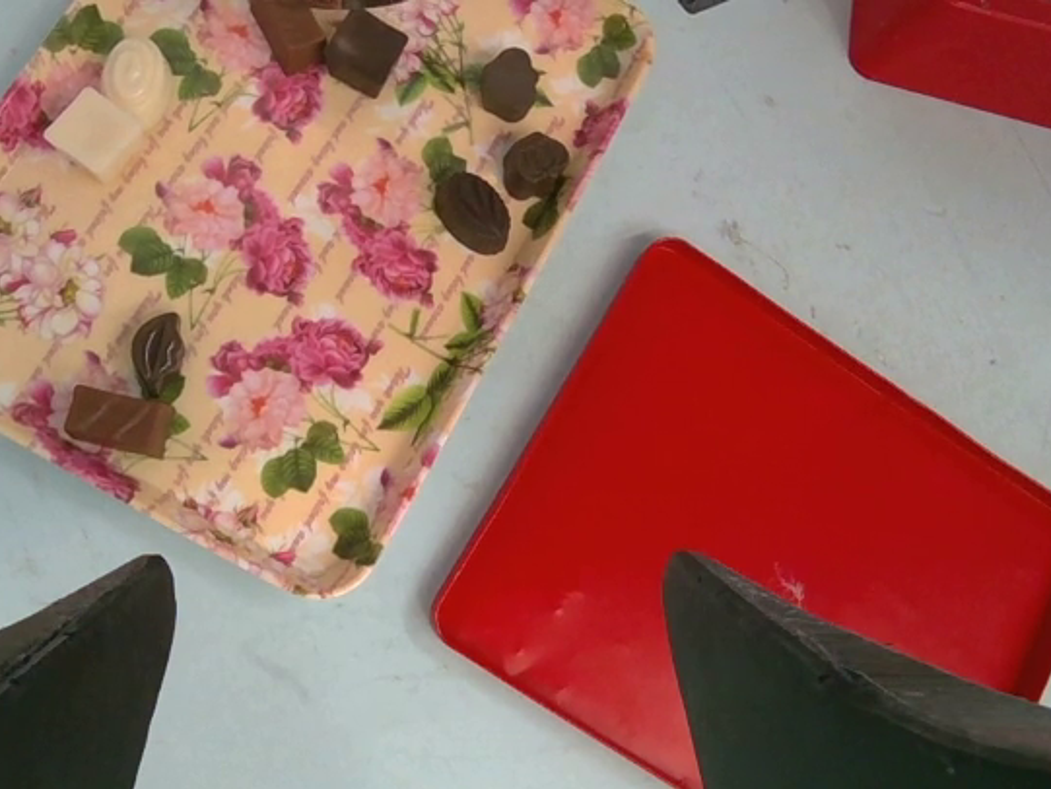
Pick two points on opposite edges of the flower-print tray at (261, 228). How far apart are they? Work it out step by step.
True span ≈ 21.5 cm
Edges: (31, 63), (506, 325)
Span in pixels = √((506 - 31)² + (325 - 63)²) = 542 px
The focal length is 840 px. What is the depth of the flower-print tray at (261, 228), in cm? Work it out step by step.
Depth = focal length × true span / span in pixels = 840 × 21.5 / 542 = 33.3 cm
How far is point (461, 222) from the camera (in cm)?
34.6
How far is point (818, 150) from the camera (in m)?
0.392
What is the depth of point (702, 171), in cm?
38.0
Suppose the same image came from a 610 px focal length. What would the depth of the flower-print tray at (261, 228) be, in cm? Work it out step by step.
Depth = focal length × true span / span in pixels = 610 × 21.5 / 542 = 24.2 cm
